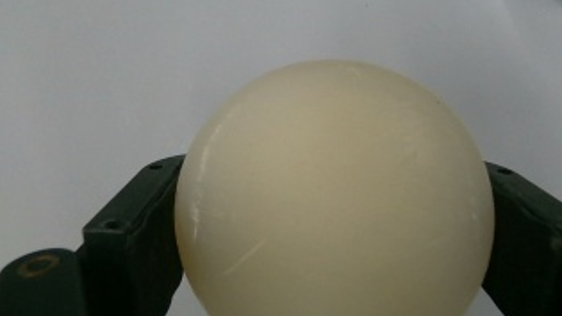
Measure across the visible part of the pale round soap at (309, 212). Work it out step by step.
Physical size: about 6.4 cm
Opposite edges: (175, 212), (493, 212)
Size in the image = 493 - 175 = 318 px
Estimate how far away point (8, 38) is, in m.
0.154
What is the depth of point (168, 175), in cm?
8.4
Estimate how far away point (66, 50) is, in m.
0.152
